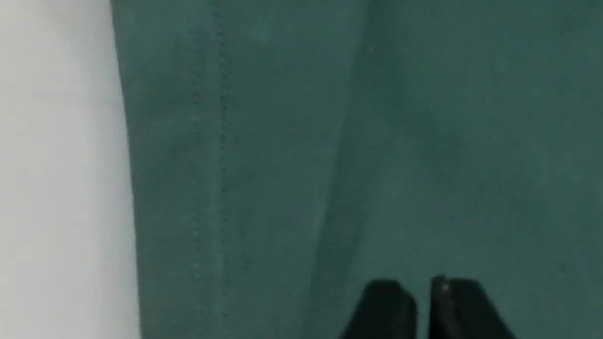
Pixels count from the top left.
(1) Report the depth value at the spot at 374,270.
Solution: 8.2 in.
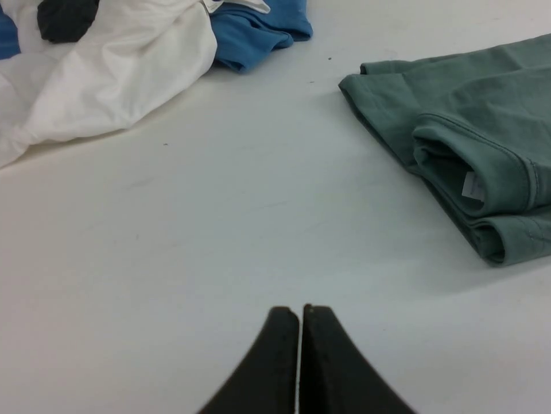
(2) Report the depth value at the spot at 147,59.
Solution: 17.9 in.
